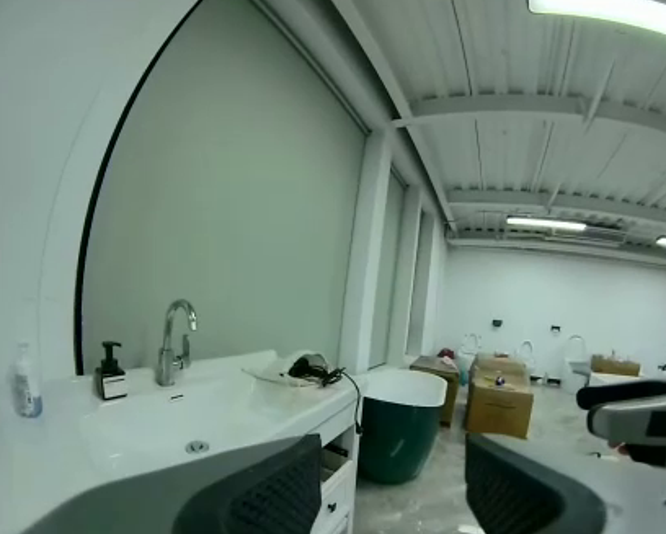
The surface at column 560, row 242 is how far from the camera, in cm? 327.5
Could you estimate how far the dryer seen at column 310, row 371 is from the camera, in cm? 90.7
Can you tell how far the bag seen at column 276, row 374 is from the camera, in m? 0.834
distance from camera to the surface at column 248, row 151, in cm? 120.1
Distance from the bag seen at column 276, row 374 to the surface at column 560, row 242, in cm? 495.8
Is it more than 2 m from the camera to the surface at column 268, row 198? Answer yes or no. no
